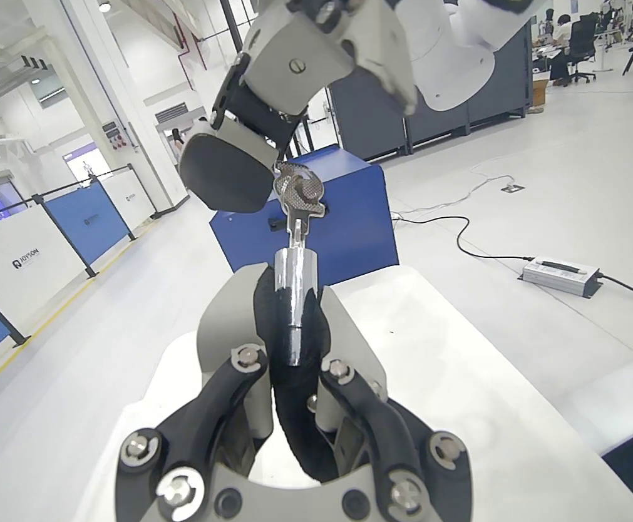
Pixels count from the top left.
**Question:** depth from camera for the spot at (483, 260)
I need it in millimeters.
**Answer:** about 1681 millimeters

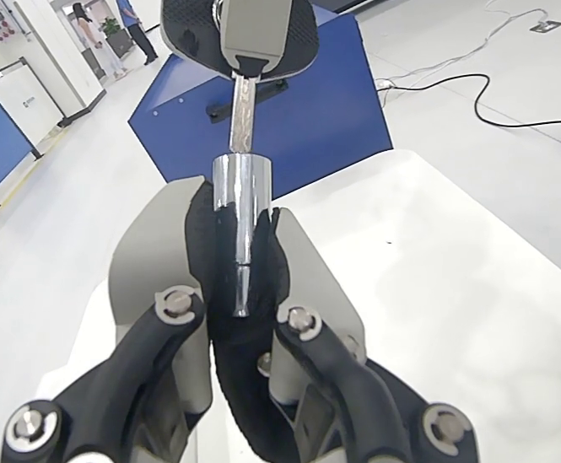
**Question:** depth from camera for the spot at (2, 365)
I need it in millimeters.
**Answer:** about 1694 millimeters

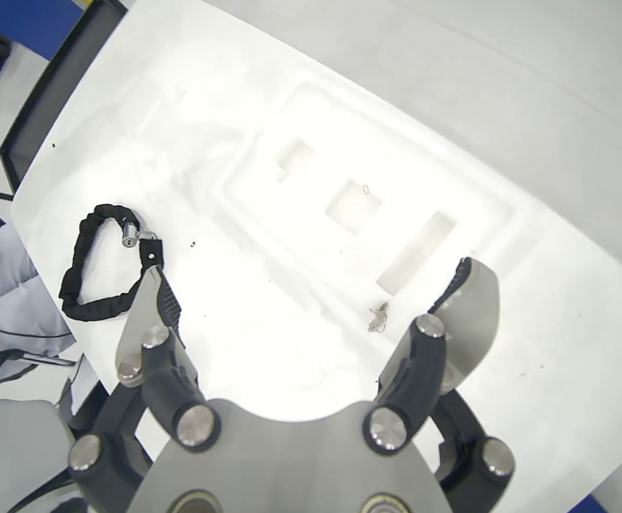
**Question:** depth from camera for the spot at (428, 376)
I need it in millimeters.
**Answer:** about 72 millimeters

